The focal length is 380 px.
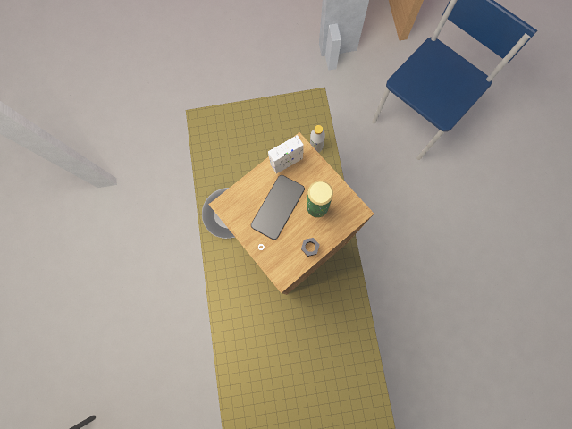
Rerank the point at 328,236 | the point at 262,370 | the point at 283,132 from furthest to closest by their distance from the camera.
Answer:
the point at 283,132 → the point at 262,370 → the point at 328,236

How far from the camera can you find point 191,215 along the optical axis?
2434 millimetres

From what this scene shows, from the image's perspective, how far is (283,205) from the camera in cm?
91.5

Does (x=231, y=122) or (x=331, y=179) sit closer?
(x=331, y=179)

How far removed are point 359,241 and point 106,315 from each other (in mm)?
1620

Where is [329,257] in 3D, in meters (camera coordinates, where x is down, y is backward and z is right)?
(0.161, -1.406, 0.161)

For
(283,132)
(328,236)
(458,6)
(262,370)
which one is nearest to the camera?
(328,236)

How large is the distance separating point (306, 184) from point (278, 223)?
0.121 metres

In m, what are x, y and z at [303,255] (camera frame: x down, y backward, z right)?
(0.096, -0.896, 0.041)

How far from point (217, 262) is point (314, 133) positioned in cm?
59.5

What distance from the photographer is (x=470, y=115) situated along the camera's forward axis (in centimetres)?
252.7

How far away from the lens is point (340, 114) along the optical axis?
2555 millimetres

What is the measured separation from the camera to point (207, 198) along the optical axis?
145.1 cm

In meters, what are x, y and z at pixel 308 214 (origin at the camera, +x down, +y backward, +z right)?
(-0.001, -0.917, 0.055)

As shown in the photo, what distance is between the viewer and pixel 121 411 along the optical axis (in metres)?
2.195

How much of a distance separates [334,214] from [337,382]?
71.4 cm

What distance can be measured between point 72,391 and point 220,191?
1692mm

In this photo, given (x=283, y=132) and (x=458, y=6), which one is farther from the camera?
(x=458, y=6)

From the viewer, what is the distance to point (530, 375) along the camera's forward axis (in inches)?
85.53

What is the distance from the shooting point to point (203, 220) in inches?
56.42

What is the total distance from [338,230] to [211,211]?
0.688 metres

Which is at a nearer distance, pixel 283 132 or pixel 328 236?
pixel 328 236

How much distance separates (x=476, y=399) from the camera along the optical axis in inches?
84.82
